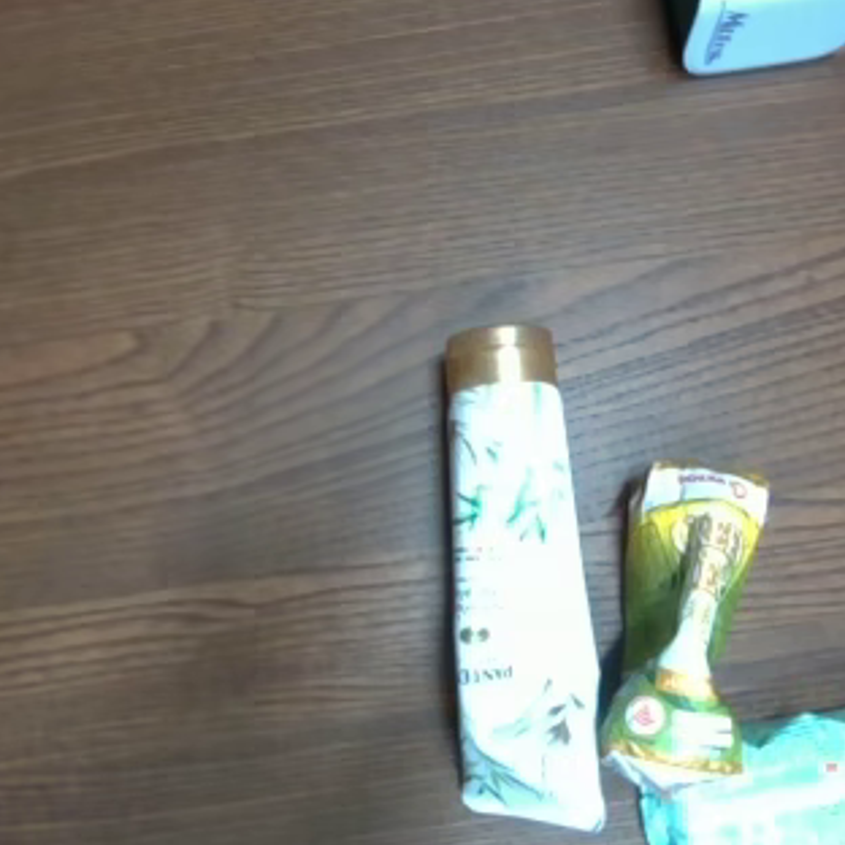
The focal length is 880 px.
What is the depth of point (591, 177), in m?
0.432
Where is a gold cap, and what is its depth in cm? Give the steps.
Location: (496, 356)
Endpoints: (448, 361), (553, 352)
Size in the image = √((553 − 448)² + (361 − 352)²) = 105 px
Real size ≈ 4.6 cm
Depth = focal length × real size / size in the image = 880 × 4.6 / 105 = 38.6 cm
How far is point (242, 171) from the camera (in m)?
0.429
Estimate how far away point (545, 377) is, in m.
0.377
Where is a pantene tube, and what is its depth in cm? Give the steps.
Location: (521, 608)
Endpoints: (505, 326), (536, 818)
Size in the image = √((536 − 505)² + (818 − 326)²) = 493 px
Real size ≈ 20.3 cm
Depth = focal length × real size / size in the image = 880 × 20.3 / 493 = 36.2 cm
